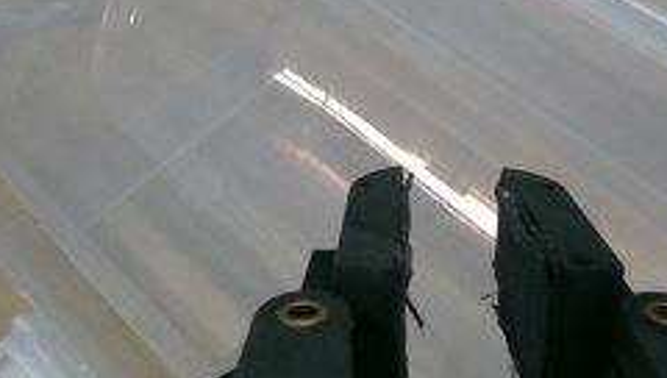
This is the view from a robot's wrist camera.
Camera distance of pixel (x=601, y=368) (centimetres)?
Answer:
Depth: 7.7 cm.
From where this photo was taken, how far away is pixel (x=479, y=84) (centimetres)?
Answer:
Somewhere near 36.5 cm.
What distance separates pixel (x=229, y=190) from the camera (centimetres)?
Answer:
Depth: 34.0 cm.
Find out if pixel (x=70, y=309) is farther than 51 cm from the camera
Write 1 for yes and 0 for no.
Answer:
0
